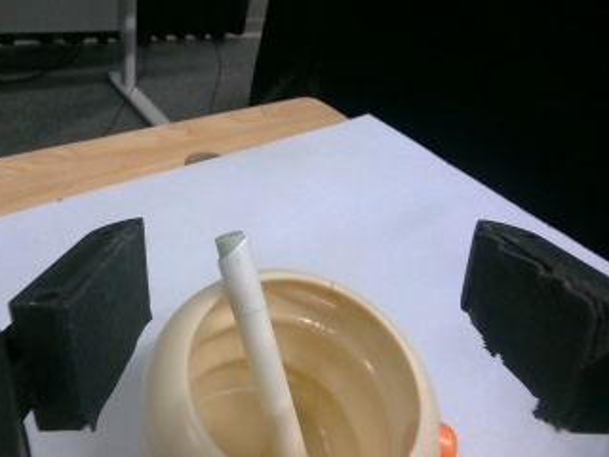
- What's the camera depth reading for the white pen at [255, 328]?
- 14 cm
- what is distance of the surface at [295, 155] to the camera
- 43 cm
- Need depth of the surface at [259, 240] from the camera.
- 32 cm
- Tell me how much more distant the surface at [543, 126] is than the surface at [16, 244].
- 64 cm
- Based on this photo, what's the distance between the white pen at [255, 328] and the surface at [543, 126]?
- 94 cm
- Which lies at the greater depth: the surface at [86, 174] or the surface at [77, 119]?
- the surface at [77, 119]
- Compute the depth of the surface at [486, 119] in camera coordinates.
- 99 cm
